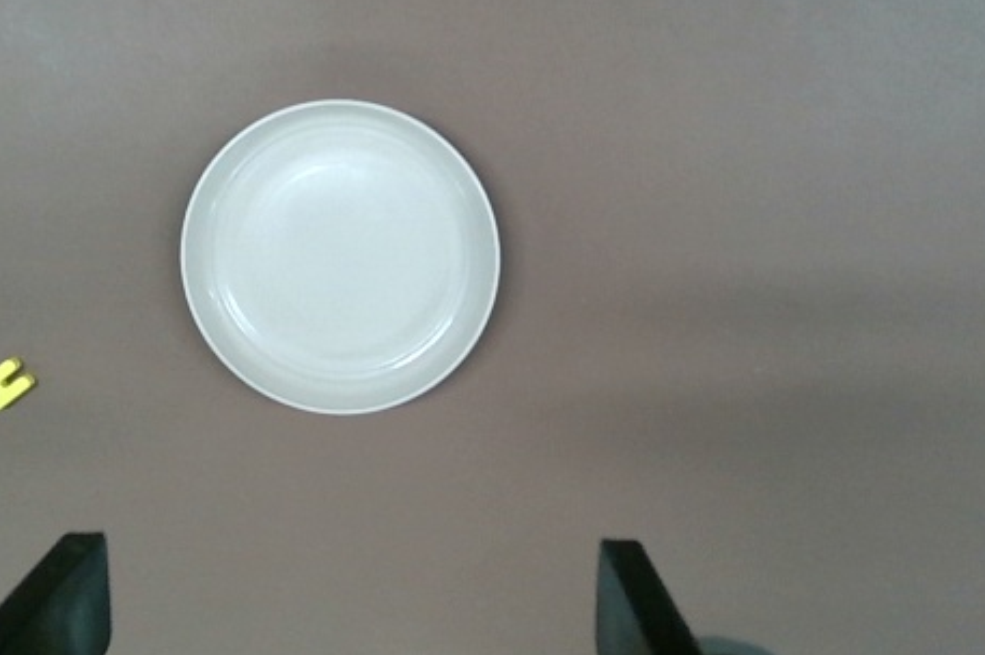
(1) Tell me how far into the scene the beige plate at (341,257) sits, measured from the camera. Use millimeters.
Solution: About 539 mm
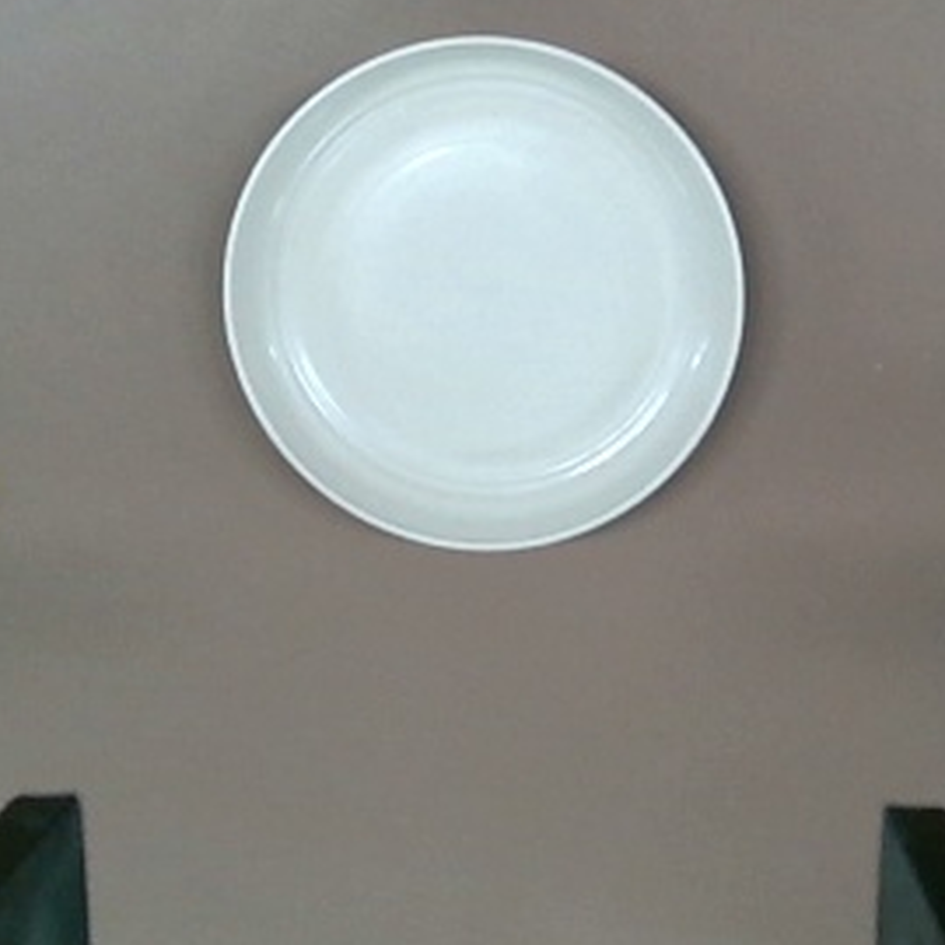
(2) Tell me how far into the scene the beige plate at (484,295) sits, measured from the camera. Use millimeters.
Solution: About 537 mm
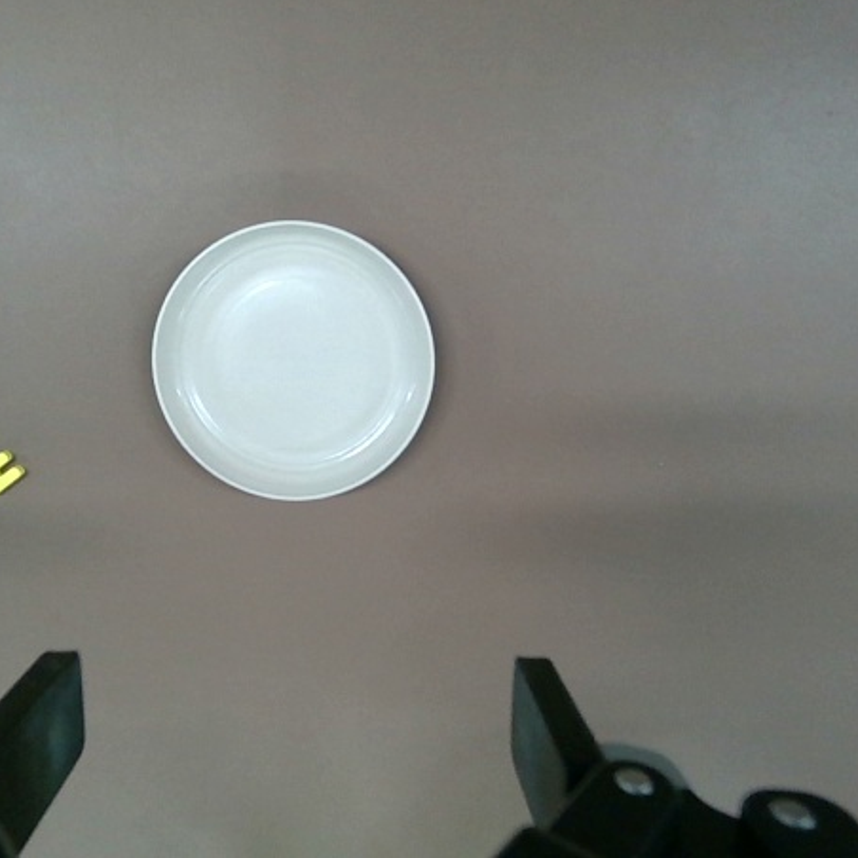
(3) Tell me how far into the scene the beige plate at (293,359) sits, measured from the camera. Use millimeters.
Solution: About 536 mm
